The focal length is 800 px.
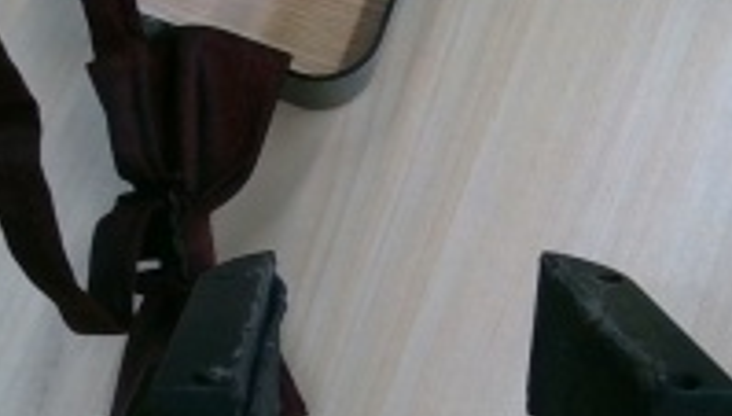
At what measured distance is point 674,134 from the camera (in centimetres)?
26.2

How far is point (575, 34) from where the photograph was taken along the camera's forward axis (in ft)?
0.875

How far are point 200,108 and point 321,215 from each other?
0.173 feet

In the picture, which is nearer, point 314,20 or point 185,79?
point 185,79

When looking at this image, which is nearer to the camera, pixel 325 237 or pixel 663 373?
pixel 663 373

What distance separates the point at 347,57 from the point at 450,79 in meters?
0.034

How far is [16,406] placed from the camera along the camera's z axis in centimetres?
23.7

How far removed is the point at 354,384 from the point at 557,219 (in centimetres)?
8.2

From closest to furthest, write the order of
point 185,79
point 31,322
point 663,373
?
point 663,373
point 185,79
point 31,322

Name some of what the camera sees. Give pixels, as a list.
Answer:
- dark bow tie (174, 119)

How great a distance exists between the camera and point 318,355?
0.800ft

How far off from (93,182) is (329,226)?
7.6cm

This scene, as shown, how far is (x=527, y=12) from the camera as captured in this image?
0.267 meters

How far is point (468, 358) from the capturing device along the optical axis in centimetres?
24.6

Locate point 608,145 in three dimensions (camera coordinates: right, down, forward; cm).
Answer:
(7.7, -2.0, 26.1)

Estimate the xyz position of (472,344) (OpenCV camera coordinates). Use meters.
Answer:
(0.033, 0.042, 0.247)

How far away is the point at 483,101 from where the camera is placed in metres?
0.261

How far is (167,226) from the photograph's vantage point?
0.214 metres
